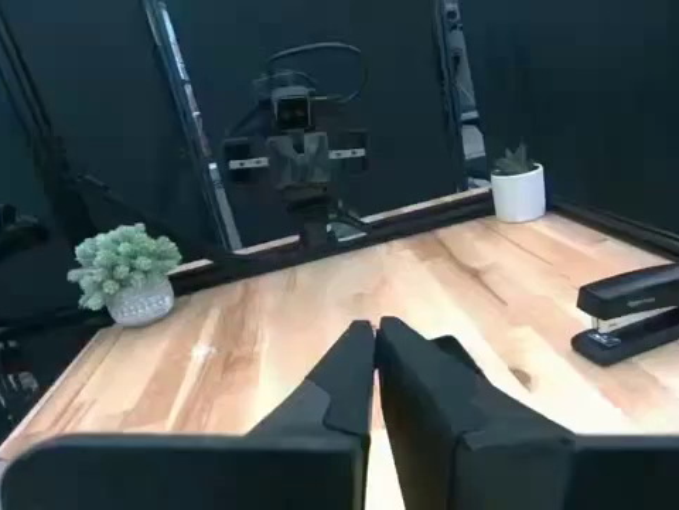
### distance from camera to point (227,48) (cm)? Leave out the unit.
133.8

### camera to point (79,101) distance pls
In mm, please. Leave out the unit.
1305

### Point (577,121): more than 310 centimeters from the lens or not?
nope

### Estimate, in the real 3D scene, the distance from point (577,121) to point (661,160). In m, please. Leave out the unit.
0.367

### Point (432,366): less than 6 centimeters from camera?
nope

